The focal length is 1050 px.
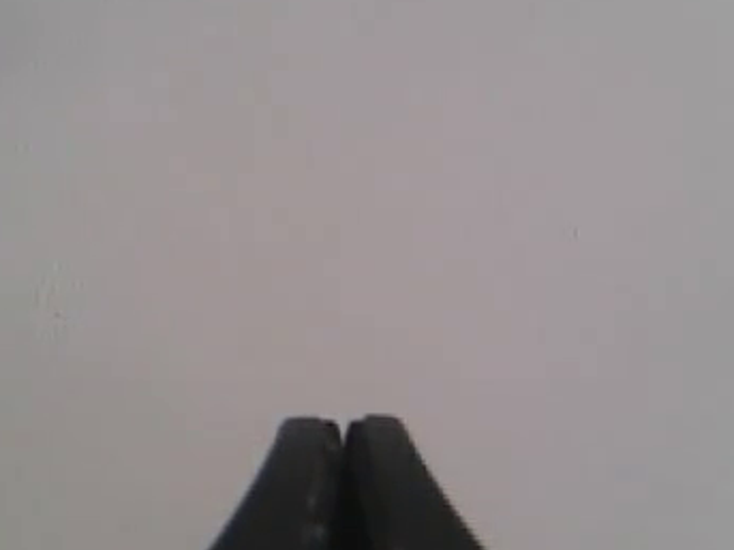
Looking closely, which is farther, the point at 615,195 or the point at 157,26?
the point at 615,195

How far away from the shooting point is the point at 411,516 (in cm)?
9.5

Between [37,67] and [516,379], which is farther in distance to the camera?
[516,379]

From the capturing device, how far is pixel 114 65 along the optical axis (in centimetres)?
42.8

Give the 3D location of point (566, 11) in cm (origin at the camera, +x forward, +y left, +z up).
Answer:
(44.2, -8.4, 11.1)

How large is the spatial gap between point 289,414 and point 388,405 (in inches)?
1.87

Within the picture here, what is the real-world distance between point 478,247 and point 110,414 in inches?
7.40

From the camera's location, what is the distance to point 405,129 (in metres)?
0.455

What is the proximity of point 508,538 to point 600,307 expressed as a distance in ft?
0.443

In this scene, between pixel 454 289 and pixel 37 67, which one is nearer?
pixel 37 67

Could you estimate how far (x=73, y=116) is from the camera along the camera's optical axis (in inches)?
17.15

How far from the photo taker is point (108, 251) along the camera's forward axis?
462mm

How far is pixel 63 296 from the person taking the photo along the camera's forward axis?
469 mm

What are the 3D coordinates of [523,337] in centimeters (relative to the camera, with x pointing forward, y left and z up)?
(50.5, -7.4, -2.9)

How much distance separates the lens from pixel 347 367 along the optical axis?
19.74 inches

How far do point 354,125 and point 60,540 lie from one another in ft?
0.823

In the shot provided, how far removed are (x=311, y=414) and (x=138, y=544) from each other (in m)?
0.110

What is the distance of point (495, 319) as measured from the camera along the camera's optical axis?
500 mm

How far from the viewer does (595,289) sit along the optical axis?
49.9cm

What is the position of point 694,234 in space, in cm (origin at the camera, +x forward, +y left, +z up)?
(49.3, -15.1, 1.9)

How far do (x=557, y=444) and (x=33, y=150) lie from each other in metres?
0.287
